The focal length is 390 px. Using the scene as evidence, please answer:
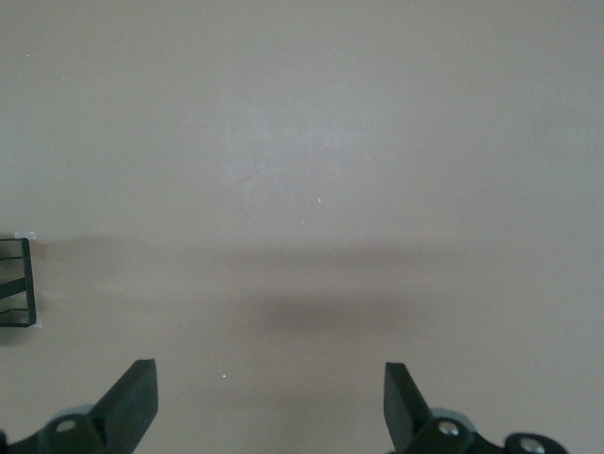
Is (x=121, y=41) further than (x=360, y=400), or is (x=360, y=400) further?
(x=360, y=400)

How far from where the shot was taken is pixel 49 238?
55.8cm

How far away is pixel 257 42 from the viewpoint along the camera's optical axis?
524mm

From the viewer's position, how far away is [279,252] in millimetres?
555

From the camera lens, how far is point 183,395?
1.909ft

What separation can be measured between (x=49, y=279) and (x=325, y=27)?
0.54m

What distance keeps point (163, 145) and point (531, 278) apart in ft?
1.83

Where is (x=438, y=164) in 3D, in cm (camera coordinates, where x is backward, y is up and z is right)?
(-53.8, 8.7, 19.0)

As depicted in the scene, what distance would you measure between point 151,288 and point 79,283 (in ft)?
0.35

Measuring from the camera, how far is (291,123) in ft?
1.75

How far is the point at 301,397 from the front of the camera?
1.902 ft

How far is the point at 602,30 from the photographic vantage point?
515 mm

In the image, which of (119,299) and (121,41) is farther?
(119,299)

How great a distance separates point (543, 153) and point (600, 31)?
171mm

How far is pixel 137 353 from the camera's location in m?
0.58

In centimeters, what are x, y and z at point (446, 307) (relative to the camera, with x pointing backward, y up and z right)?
(-56.1, -11.7, 21.1)

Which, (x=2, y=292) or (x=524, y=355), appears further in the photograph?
(x=524, y=355)

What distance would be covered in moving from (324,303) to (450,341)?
19.4 centimetres

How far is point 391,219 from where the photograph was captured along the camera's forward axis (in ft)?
1.80

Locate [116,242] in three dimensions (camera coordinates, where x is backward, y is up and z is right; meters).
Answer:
(-0.557, -0.023, -0.270)

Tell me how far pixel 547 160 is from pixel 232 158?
1.442 feet
